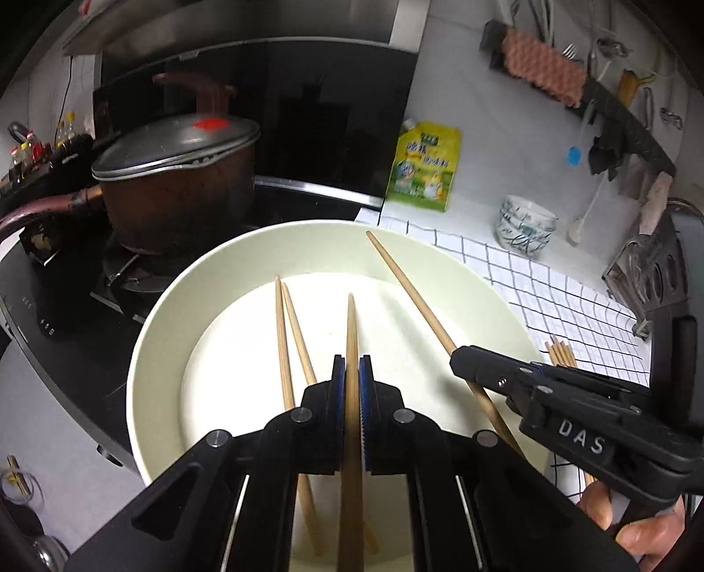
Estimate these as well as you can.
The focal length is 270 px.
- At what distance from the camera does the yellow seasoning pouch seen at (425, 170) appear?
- 18.5 inches.
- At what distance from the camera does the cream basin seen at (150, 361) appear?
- 5.2 inches.
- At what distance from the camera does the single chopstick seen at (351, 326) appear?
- 8.1 inches.
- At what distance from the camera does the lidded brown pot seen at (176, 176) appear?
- 6.6 inches.
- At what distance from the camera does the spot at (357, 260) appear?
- 10.8 inches.
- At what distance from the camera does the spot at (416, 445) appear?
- 2.6 inches.
